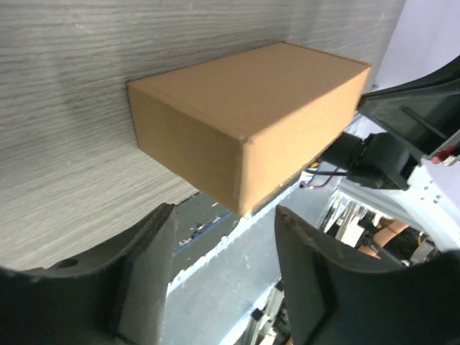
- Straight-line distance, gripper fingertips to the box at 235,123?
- 44 millimetres
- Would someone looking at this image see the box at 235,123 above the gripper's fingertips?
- yes
